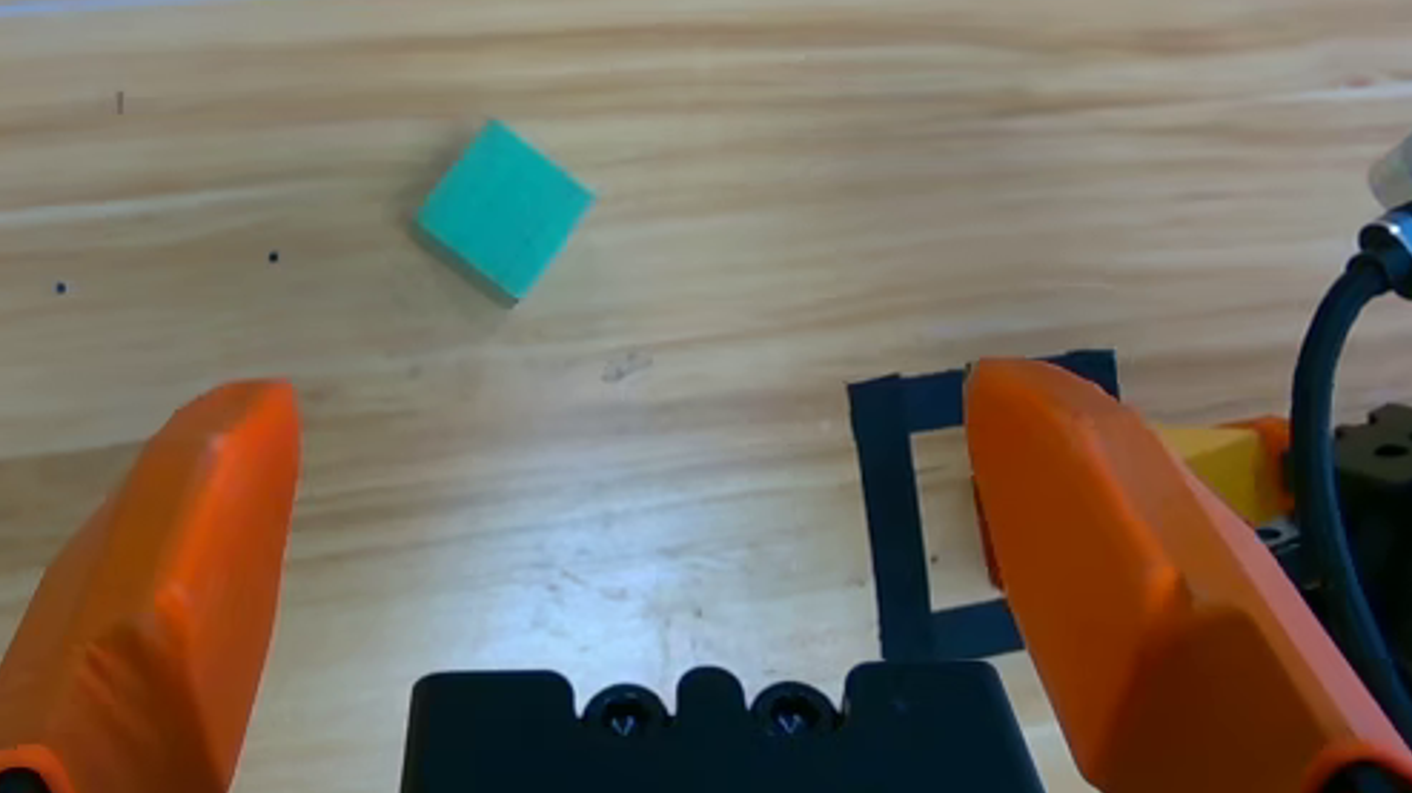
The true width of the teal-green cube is 0.043 m.
